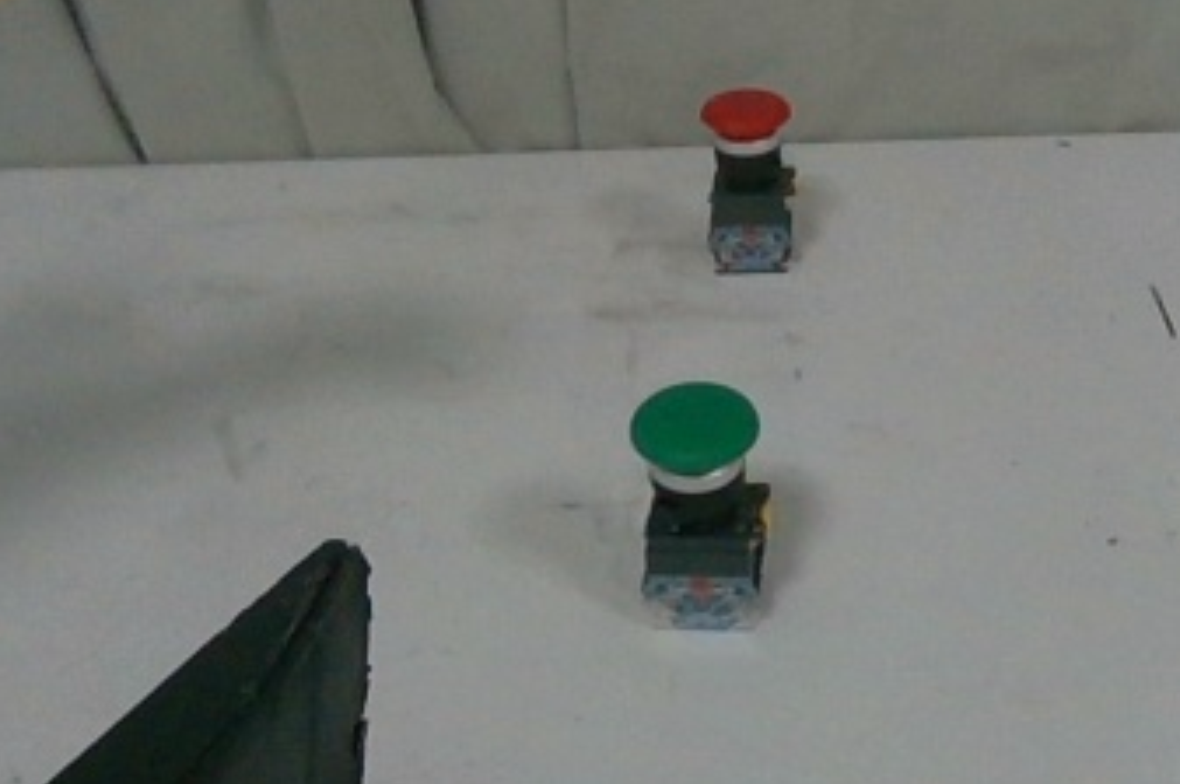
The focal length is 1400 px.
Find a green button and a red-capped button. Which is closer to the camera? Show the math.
Green button: pixel (695, 428), depth ≈ 40.2 cm
Red-capped button: pixel (744, 113), depth ≈ 58.0 cm
Depths: 40.2 < 58.0
Closer to the camera: green button
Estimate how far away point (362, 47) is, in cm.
65.8
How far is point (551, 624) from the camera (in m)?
0.44
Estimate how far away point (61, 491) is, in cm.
49.9
